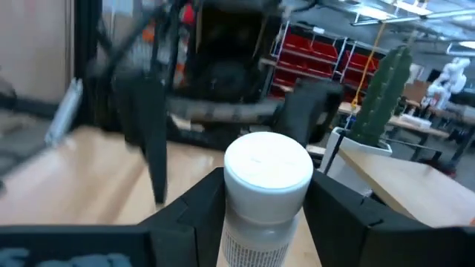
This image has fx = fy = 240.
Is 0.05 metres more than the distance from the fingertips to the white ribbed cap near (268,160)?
Yes
